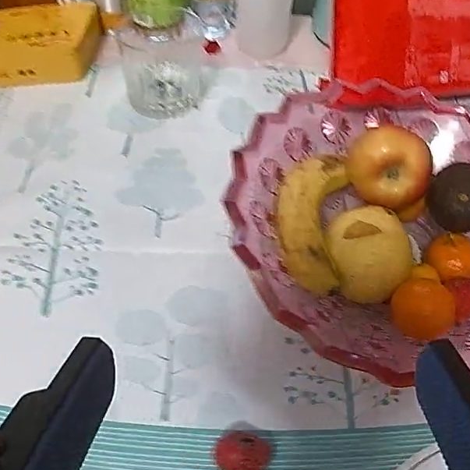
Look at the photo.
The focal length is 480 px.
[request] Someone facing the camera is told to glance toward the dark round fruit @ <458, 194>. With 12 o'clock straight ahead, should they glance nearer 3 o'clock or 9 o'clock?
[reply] 9 o'clock
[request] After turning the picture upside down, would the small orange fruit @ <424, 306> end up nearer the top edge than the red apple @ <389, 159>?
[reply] yes
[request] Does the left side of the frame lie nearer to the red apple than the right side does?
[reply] no
